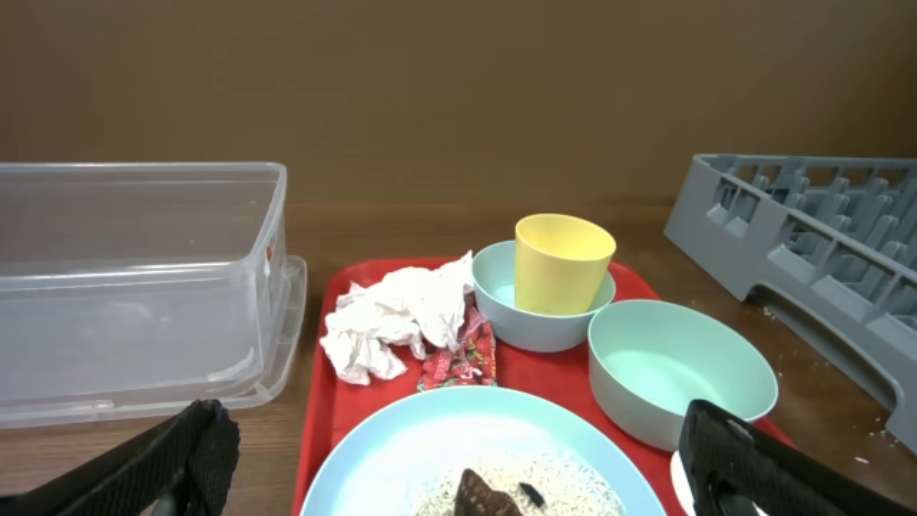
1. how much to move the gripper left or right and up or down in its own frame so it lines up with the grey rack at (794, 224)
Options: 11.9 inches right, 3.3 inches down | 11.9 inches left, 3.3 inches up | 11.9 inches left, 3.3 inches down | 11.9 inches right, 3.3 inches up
11.9 inches right, 3.3 inches down
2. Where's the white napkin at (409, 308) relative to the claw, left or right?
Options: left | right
left
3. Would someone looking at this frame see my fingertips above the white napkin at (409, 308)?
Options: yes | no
no
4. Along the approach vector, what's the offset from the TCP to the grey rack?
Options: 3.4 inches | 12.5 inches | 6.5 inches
12.5 inches
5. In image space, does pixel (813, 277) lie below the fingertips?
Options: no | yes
no
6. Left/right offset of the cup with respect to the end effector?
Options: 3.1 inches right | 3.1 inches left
3.1 inches right
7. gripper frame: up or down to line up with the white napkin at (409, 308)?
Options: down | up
down
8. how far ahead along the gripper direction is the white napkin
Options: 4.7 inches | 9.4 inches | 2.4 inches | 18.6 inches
9.4 inches
